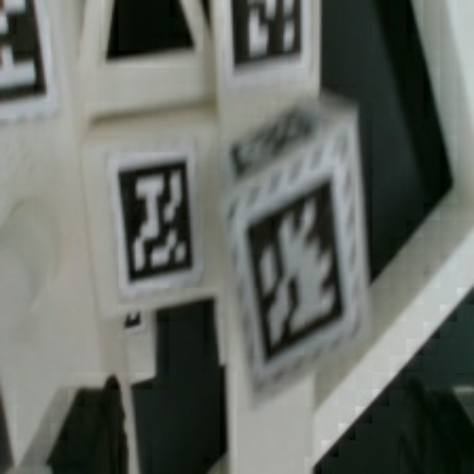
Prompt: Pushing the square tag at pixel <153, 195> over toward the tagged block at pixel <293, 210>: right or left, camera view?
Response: right

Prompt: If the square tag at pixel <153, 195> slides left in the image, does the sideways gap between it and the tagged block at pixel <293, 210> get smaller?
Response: no

